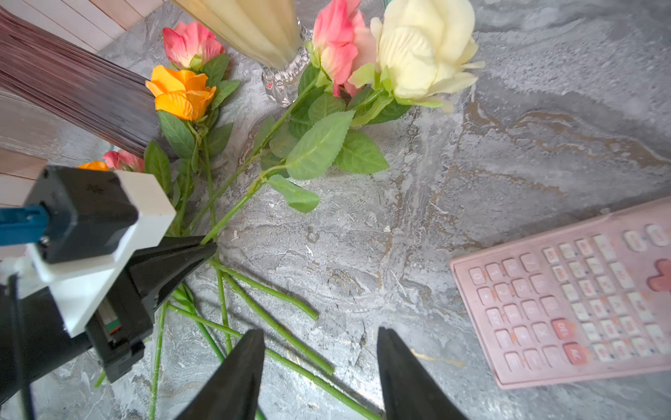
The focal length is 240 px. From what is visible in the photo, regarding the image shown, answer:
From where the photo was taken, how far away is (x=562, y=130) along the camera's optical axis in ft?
0.581

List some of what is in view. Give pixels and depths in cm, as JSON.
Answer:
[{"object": "pink calculator", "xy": [566, 297], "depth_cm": 15.0}, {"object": "pink rose", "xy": [337, 39], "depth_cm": 20.1}, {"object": "cream rose", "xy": [425, 47], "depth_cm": 14.8}]

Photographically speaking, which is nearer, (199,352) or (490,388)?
(490,388)

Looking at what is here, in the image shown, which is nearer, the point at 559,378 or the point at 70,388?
the point at 559,378

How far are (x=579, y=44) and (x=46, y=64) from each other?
463mm

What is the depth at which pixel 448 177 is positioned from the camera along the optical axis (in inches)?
8.00

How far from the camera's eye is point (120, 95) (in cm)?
27.1

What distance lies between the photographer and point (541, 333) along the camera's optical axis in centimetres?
15.1

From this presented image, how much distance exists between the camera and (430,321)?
190 mm

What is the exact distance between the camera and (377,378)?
0.199 meters

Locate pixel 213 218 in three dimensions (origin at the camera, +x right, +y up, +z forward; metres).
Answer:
(-0.140, -0.013, 0.301)

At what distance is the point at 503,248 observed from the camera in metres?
0.167

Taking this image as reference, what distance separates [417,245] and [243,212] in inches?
7.93

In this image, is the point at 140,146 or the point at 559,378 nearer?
the point at 559,378

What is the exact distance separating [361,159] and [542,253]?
0.140m

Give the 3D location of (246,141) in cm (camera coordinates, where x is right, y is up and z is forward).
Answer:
(-9.9, 7.9, 30.6)

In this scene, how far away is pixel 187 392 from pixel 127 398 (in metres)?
0.116

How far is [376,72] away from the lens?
17.8 cm
